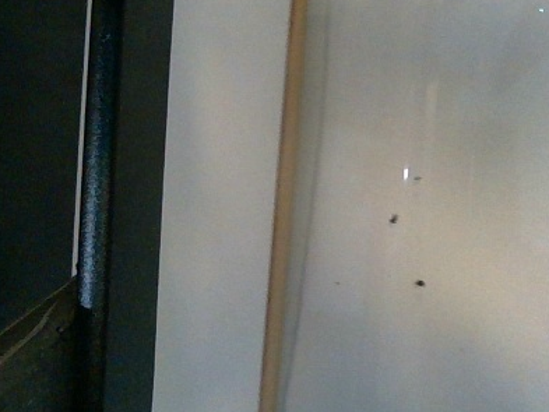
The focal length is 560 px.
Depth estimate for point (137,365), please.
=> 3.7 inches
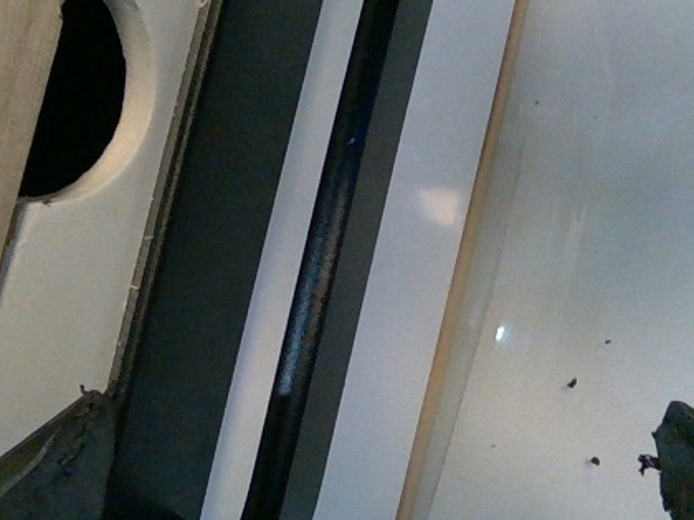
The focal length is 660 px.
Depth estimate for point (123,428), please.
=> 4.4 inches
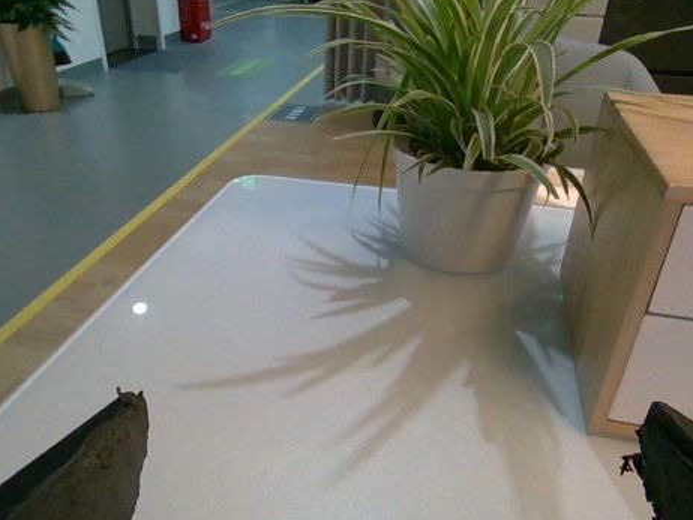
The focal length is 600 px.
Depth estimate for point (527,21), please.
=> 22.9 inches
